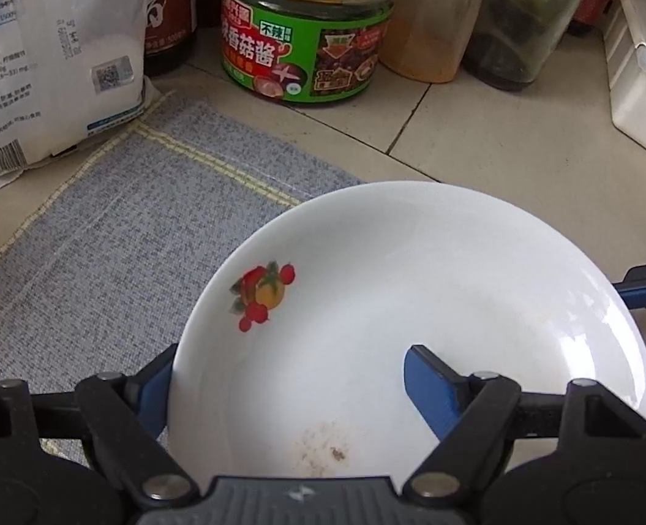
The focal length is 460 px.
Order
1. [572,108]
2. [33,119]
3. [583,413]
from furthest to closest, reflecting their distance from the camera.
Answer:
1. [572,108]
2. [33,119]
3. [583,413]

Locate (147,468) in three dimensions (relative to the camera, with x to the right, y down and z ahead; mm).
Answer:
(-27, 33, 63)

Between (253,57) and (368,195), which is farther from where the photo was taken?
(253,57)

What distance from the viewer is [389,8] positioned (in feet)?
0.69

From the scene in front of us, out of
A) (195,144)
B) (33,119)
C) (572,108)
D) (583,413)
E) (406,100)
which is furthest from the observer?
(572,108)

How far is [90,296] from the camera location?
16.7cm

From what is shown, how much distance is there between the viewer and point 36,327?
15.6 cm

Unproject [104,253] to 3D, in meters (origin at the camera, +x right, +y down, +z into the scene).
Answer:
(-0.092, -0.003, 0.177)

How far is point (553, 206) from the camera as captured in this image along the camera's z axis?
23.9 cm

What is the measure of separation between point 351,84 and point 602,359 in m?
0.19

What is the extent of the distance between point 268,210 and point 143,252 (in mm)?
58

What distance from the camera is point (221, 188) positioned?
0.20 meters

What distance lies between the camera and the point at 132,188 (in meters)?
0.20

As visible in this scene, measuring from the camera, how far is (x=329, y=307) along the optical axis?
0.16 m

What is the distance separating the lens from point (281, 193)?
208 mm

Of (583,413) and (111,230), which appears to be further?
(111,230)

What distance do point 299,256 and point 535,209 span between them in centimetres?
15.0

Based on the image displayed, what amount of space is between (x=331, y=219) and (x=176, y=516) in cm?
12.1

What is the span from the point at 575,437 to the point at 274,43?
0.21m

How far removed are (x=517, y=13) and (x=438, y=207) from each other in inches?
6.85

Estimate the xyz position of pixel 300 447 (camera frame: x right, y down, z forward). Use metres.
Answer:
(-0.007, 0.062, 0.144)

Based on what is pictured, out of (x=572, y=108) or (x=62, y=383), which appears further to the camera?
(x=572, y=108)

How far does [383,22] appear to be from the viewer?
0.21m
